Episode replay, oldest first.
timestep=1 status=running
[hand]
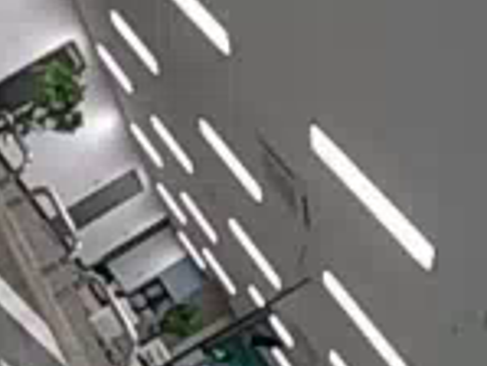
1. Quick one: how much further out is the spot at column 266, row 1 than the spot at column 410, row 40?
Estimated 1.16 m.
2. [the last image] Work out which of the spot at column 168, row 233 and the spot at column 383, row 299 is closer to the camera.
Going with the spot at column 383, row 299.
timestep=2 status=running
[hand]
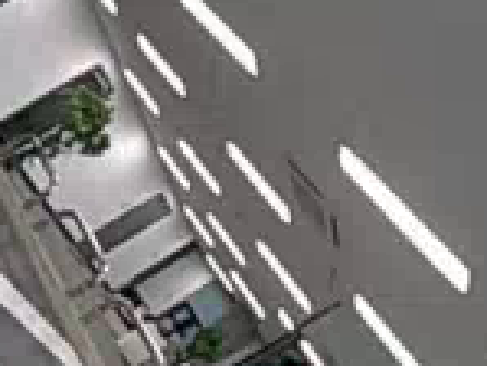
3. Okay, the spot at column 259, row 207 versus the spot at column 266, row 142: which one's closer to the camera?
It's the spot at column 266, row 142.
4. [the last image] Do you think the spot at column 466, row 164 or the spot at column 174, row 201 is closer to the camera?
The spot at column 466, row 164 is the nearer one.
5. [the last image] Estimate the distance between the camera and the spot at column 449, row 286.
Close to 4.97 m.
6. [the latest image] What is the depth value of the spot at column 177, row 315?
About 8.58 m from the camera.
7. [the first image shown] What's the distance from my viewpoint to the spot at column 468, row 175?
Approximately 3.70 m.
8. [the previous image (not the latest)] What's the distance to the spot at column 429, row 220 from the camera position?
Estimated at 4.41 m.
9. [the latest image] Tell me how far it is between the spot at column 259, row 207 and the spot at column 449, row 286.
Around 2.97 m, point to point.
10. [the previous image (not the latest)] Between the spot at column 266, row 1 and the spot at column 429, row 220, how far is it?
It comes to 1.70 m.
